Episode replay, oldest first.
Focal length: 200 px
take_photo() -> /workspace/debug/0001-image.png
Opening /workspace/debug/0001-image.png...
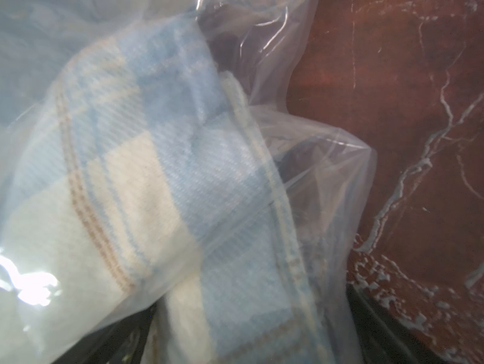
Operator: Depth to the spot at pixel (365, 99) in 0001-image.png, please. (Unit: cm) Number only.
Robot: 12.8
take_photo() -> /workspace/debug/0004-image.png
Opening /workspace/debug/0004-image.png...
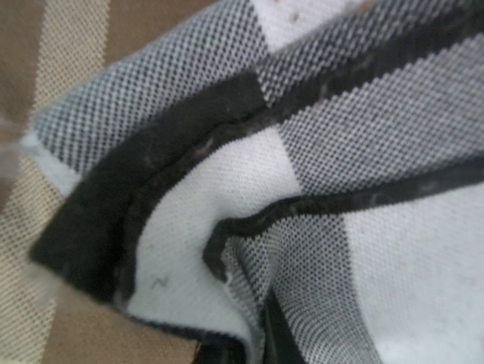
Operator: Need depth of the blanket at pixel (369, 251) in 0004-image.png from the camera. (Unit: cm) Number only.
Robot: 7.5
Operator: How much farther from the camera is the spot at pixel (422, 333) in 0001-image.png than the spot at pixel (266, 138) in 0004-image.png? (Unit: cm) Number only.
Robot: 2.1
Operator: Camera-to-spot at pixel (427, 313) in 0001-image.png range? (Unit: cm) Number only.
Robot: 9.5
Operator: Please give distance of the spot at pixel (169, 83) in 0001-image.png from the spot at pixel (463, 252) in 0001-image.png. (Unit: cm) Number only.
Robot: 14.6
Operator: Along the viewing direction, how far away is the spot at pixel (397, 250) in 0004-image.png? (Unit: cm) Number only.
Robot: 7.3
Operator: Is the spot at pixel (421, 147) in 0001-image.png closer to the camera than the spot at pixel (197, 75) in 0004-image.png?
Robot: No
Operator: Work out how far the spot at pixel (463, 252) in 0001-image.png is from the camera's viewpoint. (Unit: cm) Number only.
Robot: 9.2
